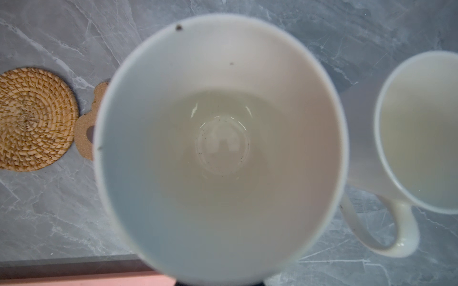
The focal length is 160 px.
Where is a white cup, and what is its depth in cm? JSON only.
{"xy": [401, 107], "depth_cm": 12.8}
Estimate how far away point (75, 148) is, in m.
0.18
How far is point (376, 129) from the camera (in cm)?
8.3
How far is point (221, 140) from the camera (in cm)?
14.1
